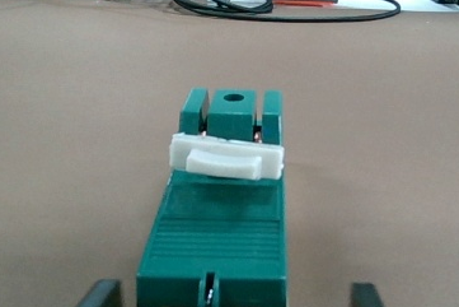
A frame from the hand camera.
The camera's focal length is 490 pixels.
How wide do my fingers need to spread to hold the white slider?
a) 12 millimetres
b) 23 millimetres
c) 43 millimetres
a)
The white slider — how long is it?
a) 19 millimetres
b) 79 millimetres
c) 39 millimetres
c)
